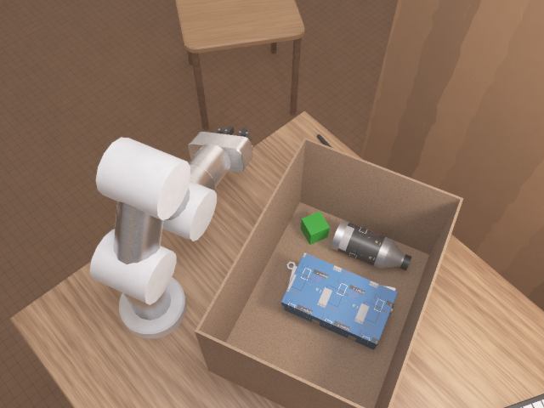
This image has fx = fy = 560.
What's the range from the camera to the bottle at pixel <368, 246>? around 1077mm
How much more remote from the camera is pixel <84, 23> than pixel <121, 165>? around 1908mm
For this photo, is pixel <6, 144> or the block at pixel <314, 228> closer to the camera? the block at pixel <314, 228>
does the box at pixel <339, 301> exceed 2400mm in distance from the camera no
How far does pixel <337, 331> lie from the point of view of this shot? around 1034mm
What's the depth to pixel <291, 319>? around 1062mm
